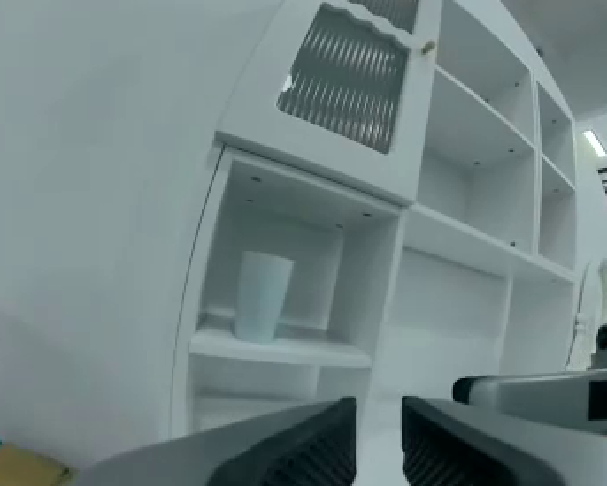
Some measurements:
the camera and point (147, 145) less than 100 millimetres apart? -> No.
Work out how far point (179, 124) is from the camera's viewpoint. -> Depth: 349 millimetres.
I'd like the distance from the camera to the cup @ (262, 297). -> 357 millimetres from the camera.
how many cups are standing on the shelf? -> just one
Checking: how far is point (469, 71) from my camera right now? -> Point (469, 71) sits about 679 millimetres away.
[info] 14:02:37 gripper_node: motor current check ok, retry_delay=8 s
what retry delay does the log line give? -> the retry delay is 8 s.
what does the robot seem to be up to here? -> it looks like the gripper is approaching a white shelf unit, maybe to pick something up or put something away.
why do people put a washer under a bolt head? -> it spreads the load so the bolt doesn't dig into the surface.
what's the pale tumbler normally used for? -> holding drinks
